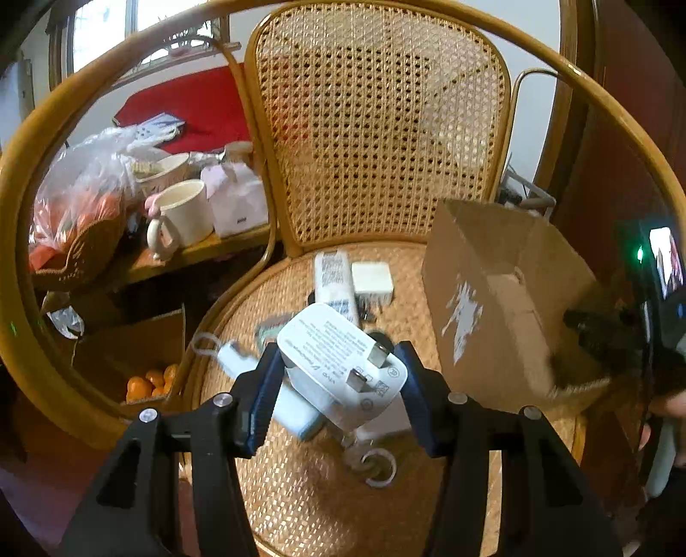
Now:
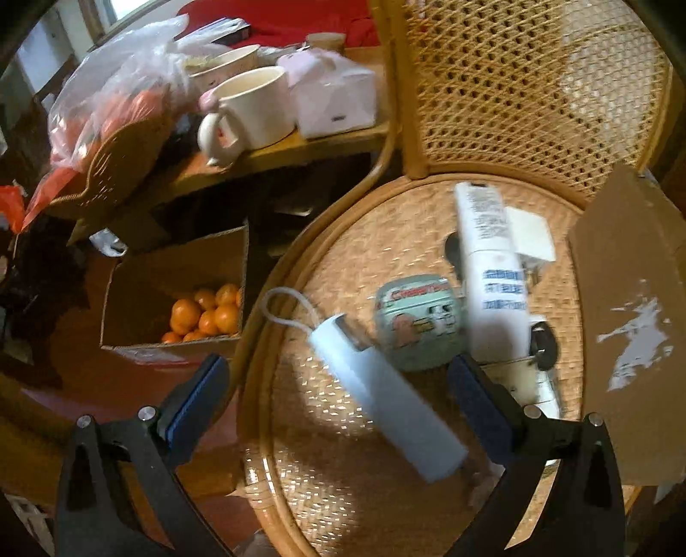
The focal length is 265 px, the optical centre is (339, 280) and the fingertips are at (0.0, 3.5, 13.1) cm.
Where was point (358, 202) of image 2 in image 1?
[255, 278]
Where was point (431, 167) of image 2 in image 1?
[304, 248]
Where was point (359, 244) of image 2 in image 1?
[253, 306]
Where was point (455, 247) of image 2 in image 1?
[313, 297]
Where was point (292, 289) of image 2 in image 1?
[212, 335]
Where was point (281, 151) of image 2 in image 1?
[204, 248]
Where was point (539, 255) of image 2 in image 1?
[378, 289]
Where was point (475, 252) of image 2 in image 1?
[318, 295]
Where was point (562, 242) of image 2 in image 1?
[414, 276]
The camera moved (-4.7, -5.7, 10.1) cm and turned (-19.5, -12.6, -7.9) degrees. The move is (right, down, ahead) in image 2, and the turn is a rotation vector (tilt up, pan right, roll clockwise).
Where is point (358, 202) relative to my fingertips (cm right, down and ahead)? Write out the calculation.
In image 1: (255, 278)
Lens distortion: too large to triangulate
Depth: about 24.2 cm
Right of the camera: about 1.8 cm
Down from the camera: about -7.4 cm
From the fingertips = (right, down, depth) - fingertips = (1.8, -7.4, 24.2) - (0.0, 3.5, 13.1) = (1.8, -10.9, 11.1) cm
Between the fingers? no
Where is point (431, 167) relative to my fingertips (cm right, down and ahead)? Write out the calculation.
In image 1: (304, 248)
Lens distortion: too large to triangulate
Depth: about 24.4 cm
Right of the camera: about 9.5 cm
Down from the camera: about -11.7 cm
From the fingertips = (right, down, depth) - fingertips = (9.5, -11.7, 24.4) - (0.0, 3.5, 13.1) = (9.5, -15.2, 11.3) cm
Between the fingers? no
